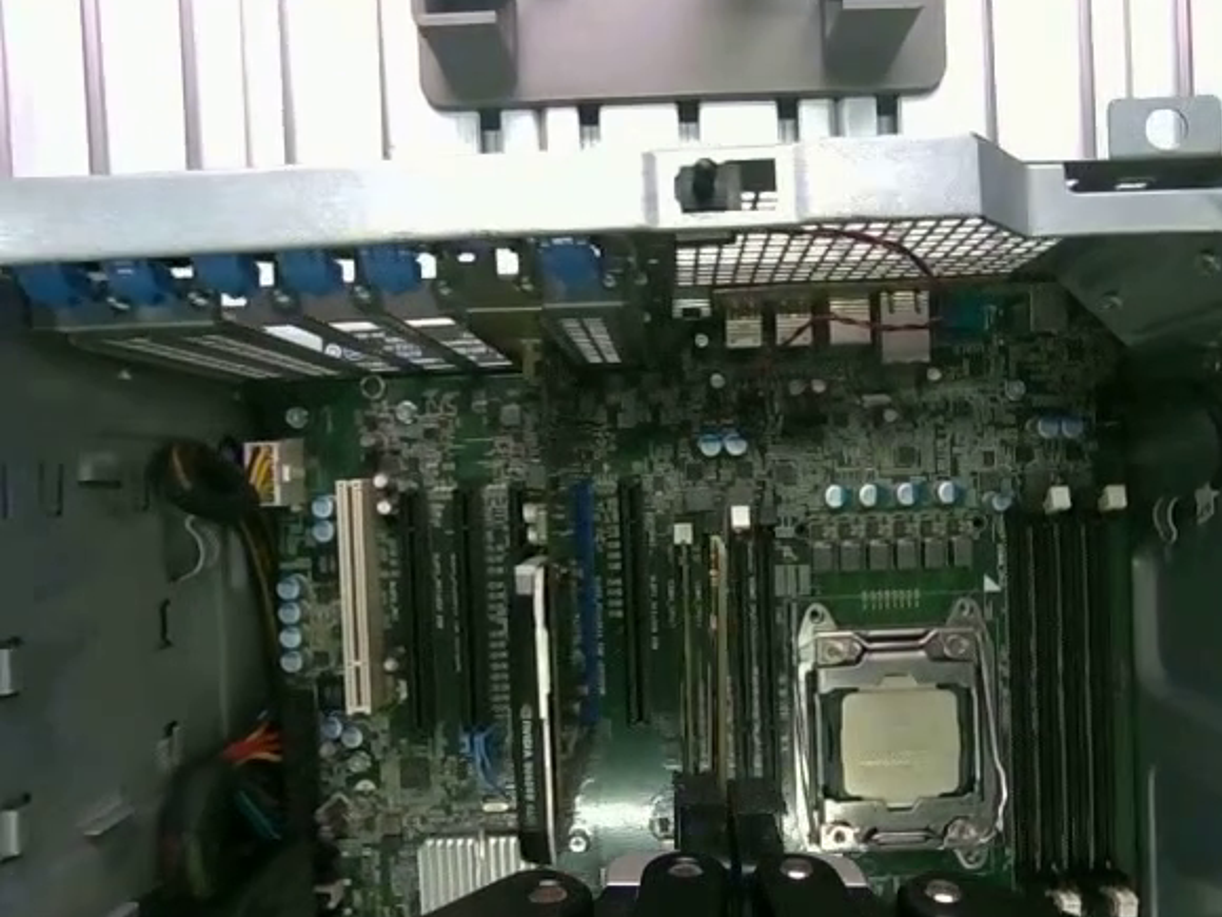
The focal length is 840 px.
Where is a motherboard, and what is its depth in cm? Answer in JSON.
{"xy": [807, 555], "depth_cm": 31.3}
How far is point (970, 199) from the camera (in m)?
0.162
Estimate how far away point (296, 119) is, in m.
0.333
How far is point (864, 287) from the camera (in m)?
0.280
